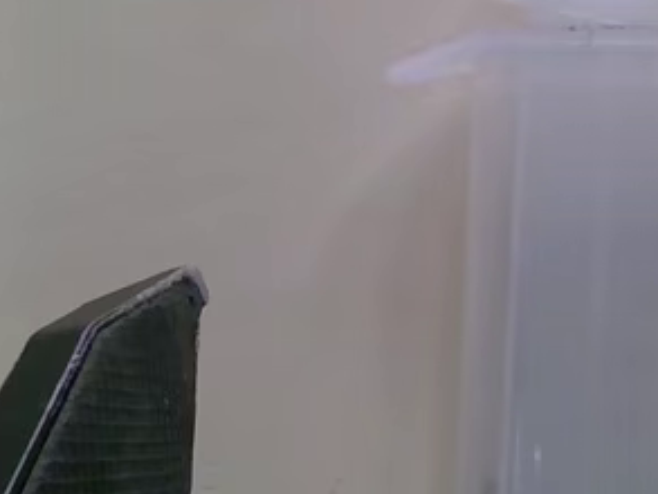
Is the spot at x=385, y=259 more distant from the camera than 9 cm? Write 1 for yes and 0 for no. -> 1
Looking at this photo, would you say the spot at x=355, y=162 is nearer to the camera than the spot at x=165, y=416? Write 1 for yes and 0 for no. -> 0
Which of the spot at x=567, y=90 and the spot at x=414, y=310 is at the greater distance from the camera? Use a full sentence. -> Between the spot at x=567, y=90 and the spot at x=414, y=310, the one lying at greater depth is the spot at x=414, y=310.
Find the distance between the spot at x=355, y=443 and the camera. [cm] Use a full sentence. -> The spot at x=355, y=443 lies at roughly 13.9 cm from the camera.
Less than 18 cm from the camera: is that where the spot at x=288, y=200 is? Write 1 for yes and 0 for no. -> 1
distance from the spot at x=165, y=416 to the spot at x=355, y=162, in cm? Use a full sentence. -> Measured point to point, the spot at x=165, y=416 and the spot at x=355, y=162 are 6.0 cm apart.
